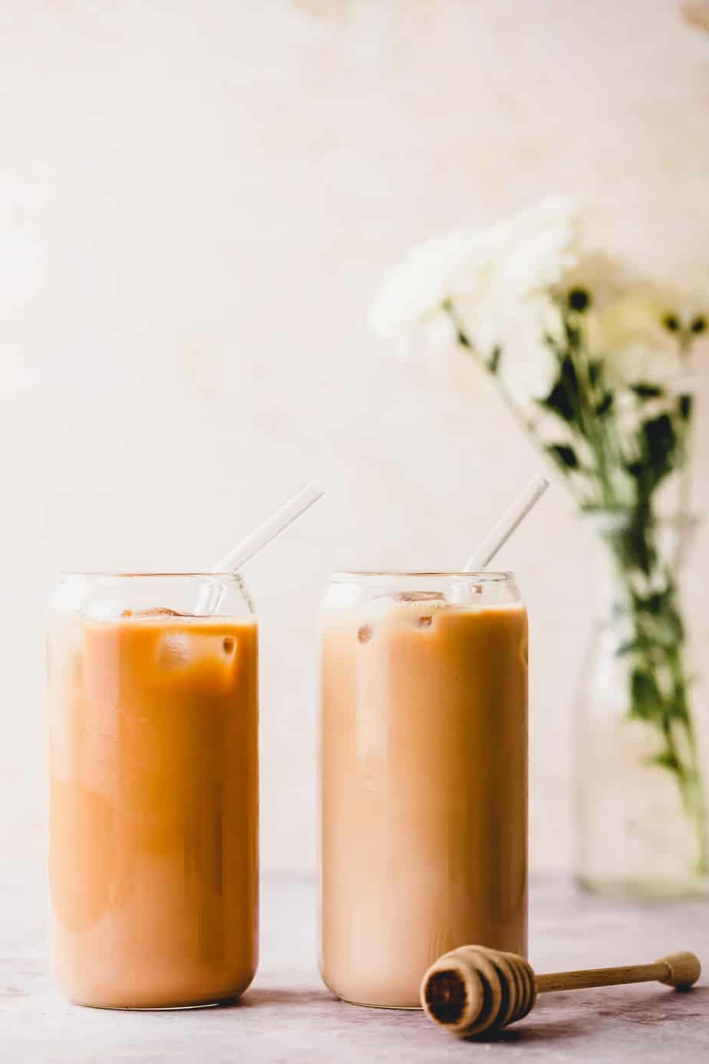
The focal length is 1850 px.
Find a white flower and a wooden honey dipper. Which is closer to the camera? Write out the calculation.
White flower: pixel (479, 272), depth: about 83.1 cm
Wooden honey dipper: pixel (516, 986), depth: about 59.4 cm
Depths: 59.4 < 83.1
Answer: wooden honey dipper
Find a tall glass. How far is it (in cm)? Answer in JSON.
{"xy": [152, 791], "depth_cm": 62.4}
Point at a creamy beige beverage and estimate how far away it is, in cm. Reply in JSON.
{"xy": [419, 778], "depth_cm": 62.6}
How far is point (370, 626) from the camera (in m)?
0.631
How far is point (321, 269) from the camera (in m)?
0.908
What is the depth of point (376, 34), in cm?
90.9
